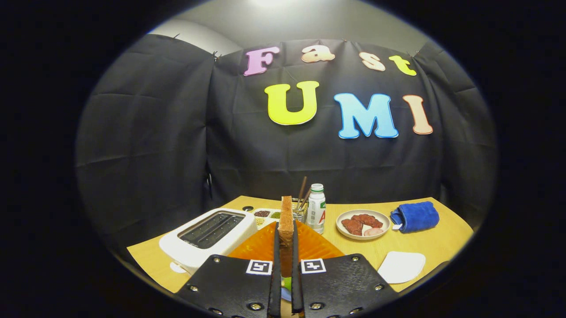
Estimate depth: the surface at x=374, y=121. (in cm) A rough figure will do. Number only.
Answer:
63
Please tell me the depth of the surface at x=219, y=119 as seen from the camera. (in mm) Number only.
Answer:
818
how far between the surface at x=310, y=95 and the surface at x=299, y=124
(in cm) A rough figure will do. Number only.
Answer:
20
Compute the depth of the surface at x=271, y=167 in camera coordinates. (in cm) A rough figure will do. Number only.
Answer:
78
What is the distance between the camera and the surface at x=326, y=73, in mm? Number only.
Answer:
658
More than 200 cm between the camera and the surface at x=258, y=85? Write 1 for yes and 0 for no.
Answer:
0
